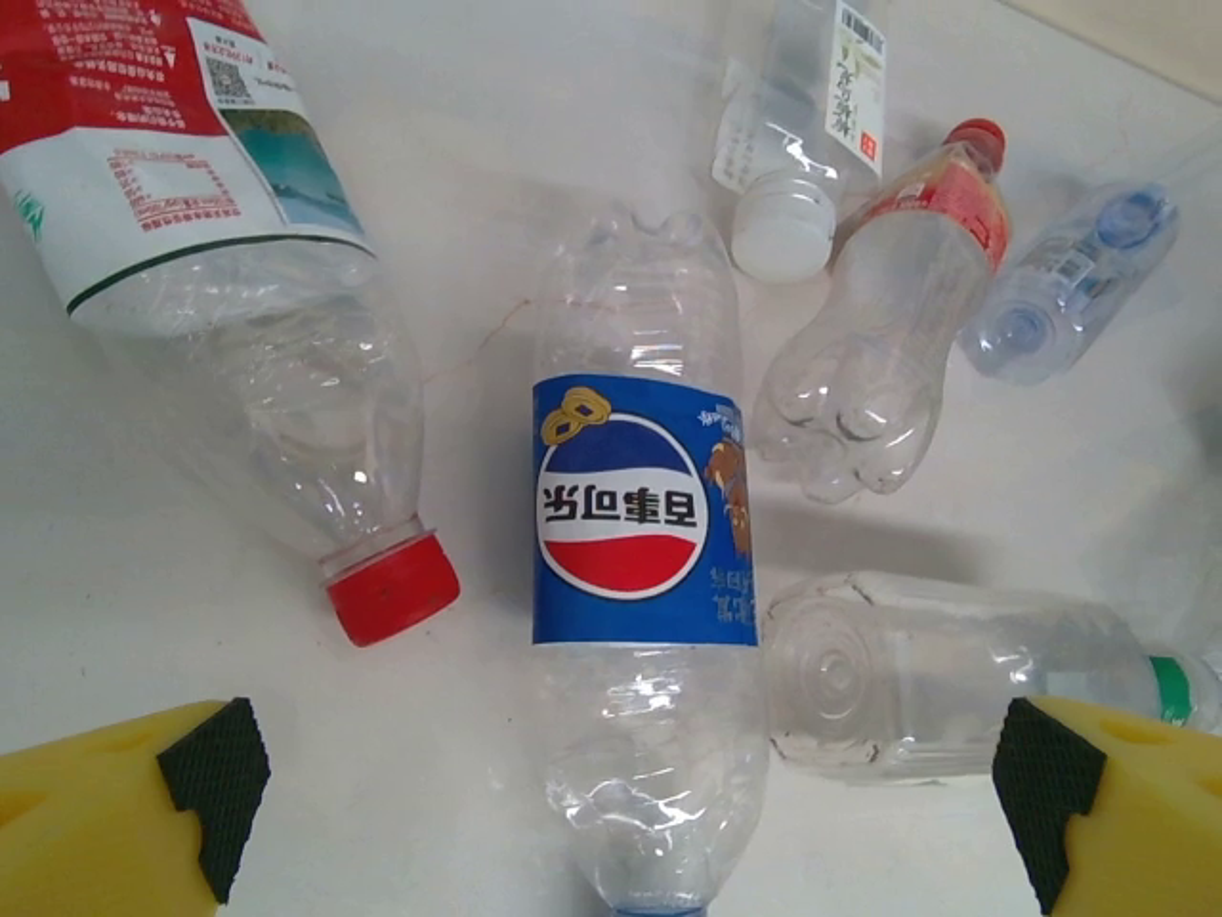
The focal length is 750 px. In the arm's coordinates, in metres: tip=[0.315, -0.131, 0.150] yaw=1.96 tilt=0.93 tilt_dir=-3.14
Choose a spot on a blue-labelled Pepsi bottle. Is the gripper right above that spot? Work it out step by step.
Blue-labelled Pepsi bottle: at (640, 575)
Spot straight below the gripper: (403, 752)
Error right in the image ≈ 0.050 m
Error up in the image ≈ 0.045 m
Image right, in the arm's axes = (cos(yaw), sin(yaw)) = (cos(1.96), sin(1.96)) = (-0.379, 0.925)
Image up, in the arm's axes = (-sin(yaw), cos(yaw)) = (-0.925, -0.379)
Move = error right · image right + error up · image up = 0.050 · (-0.379, 0.925) + 0.045 · (-0.925, -0.379) = (-0.061, 0.029) m
New position = tip + move = (0.315, -0.131) + (-0.061, 0.029) = (0.254, -0.102) m
Distance to move = √((-0.061)² + 0.029²) = 0.068 m
Lined up (within 0.02 m)? 0.068 ≥ 0.02, so no
